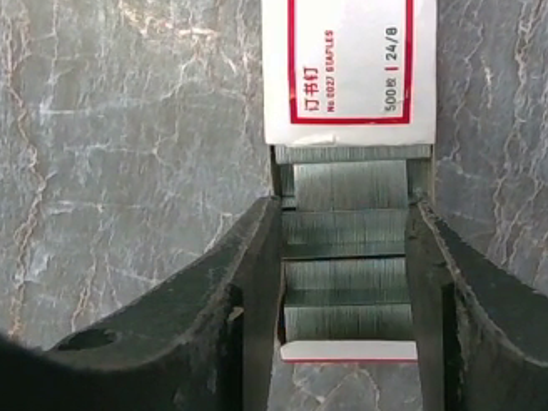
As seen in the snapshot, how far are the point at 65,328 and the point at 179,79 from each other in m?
0.08

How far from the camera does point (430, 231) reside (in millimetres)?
120

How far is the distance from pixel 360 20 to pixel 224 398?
3.11 inches

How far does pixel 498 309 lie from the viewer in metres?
0.08

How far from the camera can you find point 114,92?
0.16 m

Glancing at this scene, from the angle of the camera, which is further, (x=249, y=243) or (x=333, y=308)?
(x=333, y=308)

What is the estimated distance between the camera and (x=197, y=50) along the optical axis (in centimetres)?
15.5

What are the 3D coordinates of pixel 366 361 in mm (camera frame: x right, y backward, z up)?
(25, -180, -42)

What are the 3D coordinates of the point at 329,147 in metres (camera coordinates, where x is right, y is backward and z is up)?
(0.013, -0.145, 0.013)

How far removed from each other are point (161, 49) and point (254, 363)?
3.11 inches

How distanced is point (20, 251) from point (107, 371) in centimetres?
14.5

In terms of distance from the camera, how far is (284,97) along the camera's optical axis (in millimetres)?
140

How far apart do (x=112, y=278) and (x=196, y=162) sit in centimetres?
4.0

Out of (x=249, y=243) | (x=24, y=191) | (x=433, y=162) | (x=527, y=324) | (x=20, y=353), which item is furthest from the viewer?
(x=24, y=191)

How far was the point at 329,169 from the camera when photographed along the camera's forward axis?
0.15 m

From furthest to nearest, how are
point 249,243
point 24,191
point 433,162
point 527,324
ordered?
point 24,191, point 433,162, point 249,243, point 527,324

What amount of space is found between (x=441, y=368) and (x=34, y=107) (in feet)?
0.38

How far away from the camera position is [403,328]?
15.9 cm

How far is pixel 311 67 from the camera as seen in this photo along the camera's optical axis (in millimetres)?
136

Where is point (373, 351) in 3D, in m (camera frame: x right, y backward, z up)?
(0.025, -0.162, -0.035)

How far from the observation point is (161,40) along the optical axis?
15.5 cm

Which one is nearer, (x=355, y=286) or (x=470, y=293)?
(x=470, y=293)

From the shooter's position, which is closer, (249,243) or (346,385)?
(249,243)
